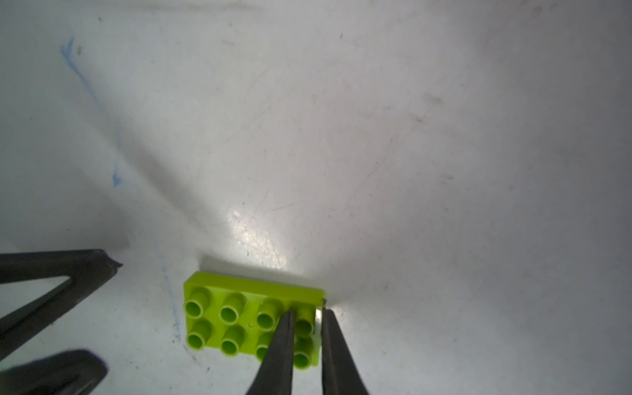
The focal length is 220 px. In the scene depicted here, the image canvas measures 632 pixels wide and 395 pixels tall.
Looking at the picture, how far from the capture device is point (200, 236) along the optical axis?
0.105m

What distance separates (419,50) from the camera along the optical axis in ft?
0.254

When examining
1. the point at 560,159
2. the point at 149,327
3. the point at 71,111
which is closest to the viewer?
the point at 560,159

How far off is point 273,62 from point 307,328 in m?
0.101

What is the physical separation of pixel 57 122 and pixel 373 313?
0.552 feet

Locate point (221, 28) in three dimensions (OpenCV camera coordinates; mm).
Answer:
(-34, -60, 85)

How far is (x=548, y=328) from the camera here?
0.091 m

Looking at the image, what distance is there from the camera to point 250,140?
0.302 ft

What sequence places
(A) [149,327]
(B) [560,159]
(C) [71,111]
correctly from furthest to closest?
1. (A) [149,327]
2. (C) [71,111]
3. (B) [560,159]

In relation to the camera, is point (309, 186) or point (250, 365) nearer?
point (309, 186)

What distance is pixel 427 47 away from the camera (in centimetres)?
7.7

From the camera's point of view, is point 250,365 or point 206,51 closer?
point 206,51

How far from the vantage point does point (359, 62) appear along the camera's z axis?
81 mm

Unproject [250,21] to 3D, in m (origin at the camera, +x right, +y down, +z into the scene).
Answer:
(-0.022, -0.061, 0.083)

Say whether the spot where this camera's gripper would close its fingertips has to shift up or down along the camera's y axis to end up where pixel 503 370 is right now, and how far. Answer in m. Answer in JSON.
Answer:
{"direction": "down", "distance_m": 0.021}

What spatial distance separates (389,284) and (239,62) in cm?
10.6

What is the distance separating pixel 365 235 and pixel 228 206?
0.062m

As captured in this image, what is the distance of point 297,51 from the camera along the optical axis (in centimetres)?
8.3

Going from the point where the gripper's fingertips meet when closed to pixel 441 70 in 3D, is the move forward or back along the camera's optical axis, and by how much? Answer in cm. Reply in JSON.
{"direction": "back", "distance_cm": 1.8}

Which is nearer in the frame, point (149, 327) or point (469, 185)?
point (469, 185)

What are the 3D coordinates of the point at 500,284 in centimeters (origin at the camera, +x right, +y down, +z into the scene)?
(7.8, 3.3, 9.0)

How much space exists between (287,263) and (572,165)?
11.3cm

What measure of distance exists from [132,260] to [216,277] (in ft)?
0.162

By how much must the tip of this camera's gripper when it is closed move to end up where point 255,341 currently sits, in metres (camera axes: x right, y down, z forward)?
(-0.025, 0.009, 0.003)

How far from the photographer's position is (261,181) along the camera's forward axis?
9.5cm

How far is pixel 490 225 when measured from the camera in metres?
0.086

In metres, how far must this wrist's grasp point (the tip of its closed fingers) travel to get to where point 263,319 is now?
0.021
